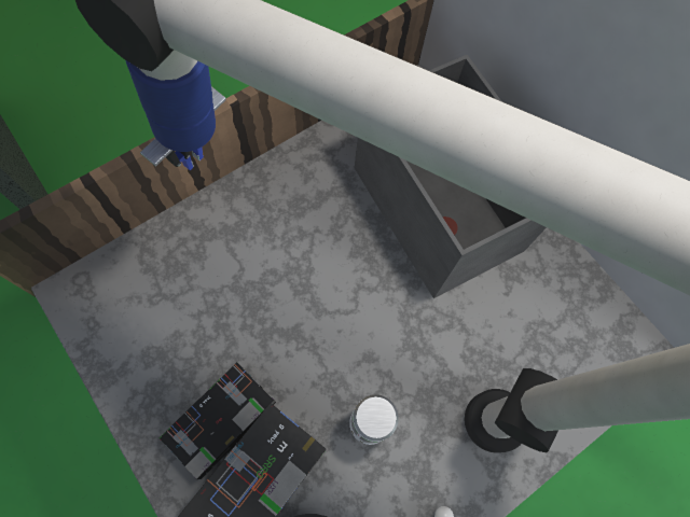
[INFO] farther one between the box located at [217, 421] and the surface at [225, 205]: surface at [225, 205]
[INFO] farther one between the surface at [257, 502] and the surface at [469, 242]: surface at [469, 242]
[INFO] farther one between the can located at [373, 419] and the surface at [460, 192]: surface at [460, 192]
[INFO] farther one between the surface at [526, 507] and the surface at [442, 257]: surface at [526, 507]
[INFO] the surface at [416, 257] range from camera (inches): 39.7
